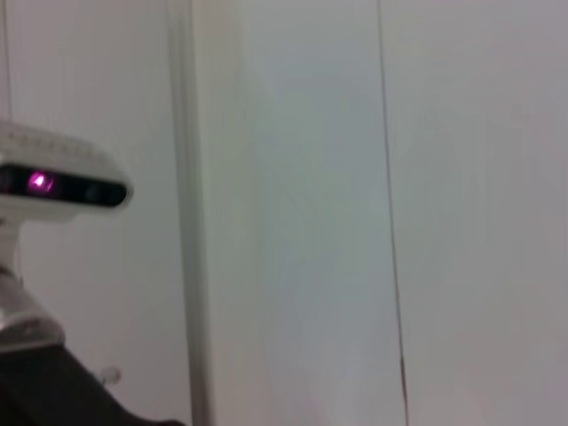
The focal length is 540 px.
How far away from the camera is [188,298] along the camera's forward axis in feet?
4.186

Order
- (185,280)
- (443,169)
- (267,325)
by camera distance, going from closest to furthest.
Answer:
1. (443,169)
2. (267,325)
3. (185,280)

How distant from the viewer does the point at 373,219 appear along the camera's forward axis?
603mm

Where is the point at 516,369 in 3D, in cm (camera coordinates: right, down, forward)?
(18.7, 12.8, 44.7)

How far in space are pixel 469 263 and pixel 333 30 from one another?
0.322 m

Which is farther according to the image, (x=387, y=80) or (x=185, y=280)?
(x=185, y=280)

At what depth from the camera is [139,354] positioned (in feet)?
4.129

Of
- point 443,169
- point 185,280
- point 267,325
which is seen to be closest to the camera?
point 443,169

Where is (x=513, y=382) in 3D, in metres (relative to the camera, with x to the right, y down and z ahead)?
(0.186, 0.140, 0.452)

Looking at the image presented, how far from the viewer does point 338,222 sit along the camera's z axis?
2.209 ft

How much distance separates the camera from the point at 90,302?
123.9 centimetres

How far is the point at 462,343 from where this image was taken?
19.65 inches

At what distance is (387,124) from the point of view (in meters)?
0.563

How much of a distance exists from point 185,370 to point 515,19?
1.092 meters

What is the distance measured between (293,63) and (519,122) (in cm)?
38.8

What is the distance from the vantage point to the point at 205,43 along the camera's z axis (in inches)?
41.64

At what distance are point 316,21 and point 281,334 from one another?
47.4 centimetres

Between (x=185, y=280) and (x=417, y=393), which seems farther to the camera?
(x=185, y=280)

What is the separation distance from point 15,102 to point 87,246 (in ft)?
1.177

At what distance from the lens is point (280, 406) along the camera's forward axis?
886 mm

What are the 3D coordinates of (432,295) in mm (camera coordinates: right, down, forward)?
(139, 79, 527)

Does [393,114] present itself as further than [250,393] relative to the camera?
No

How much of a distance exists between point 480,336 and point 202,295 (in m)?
0.856
